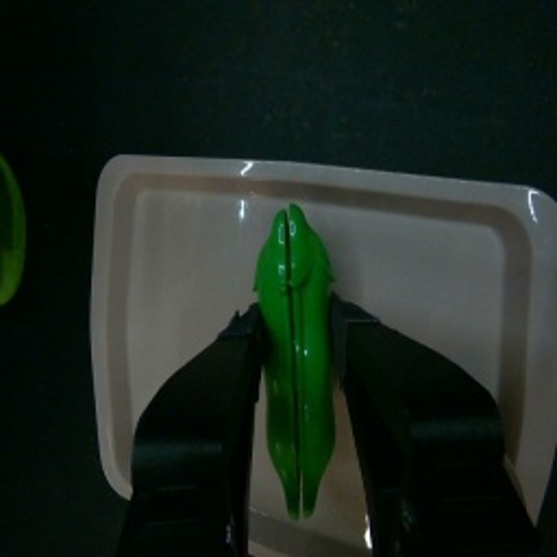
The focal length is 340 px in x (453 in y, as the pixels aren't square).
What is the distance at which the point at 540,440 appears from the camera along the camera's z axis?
0.440 feet

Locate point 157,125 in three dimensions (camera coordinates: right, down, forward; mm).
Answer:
(-65, -63, 184)

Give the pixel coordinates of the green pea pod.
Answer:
[294,360]

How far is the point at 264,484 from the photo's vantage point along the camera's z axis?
18.2 cm

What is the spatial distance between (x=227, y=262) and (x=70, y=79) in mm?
129

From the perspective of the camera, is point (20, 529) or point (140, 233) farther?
point (20, 529)

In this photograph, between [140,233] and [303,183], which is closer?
[303,183]

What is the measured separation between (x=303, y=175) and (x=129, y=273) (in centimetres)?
10.9

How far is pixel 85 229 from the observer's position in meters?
0.207

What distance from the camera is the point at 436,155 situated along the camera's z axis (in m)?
0.146

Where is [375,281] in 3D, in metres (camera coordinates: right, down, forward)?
(0.045, 0.001, 0.158)

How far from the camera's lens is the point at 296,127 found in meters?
0.162

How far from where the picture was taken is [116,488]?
20.7cm

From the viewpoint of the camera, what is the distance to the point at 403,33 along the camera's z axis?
0.145 metres

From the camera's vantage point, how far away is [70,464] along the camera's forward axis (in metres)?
0.233

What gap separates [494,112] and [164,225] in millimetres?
163

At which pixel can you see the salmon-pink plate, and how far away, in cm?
(164, 251), 19.2 cm

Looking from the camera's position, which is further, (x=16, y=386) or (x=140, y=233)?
(x=16, y=386)

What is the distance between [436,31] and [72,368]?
0.249m
